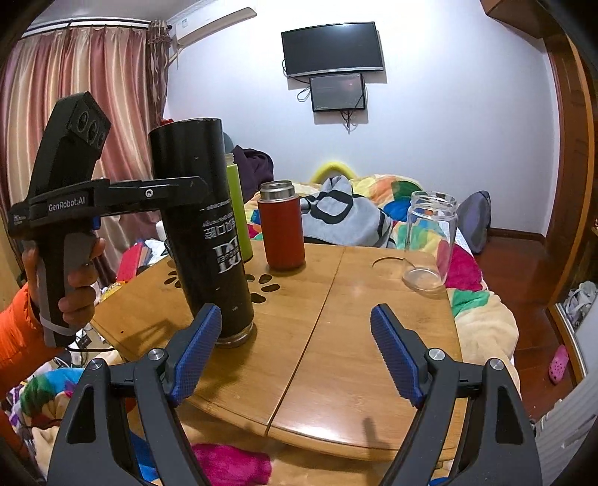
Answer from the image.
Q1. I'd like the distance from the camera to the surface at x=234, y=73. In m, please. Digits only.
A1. 1.528

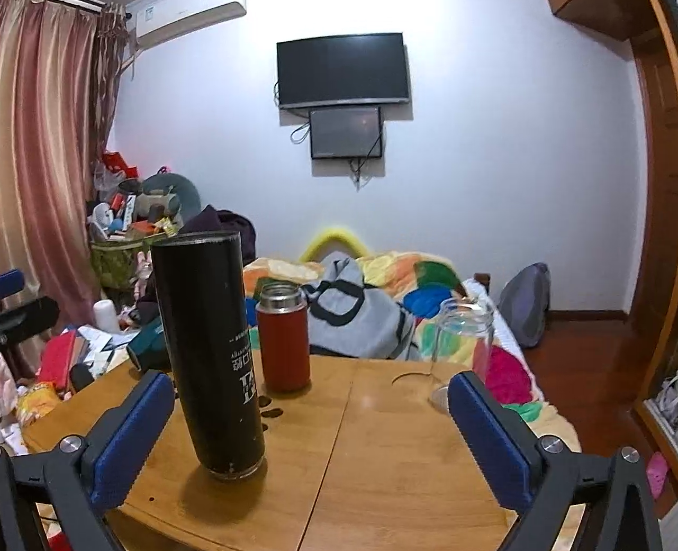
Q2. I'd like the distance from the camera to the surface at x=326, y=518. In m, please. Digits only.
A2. 0.202

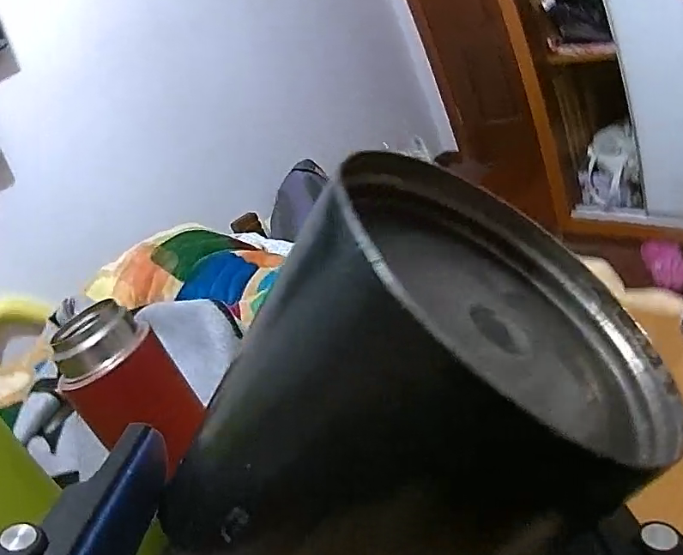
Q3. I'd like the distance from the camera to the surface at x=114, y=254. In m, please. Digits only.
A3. 1.686

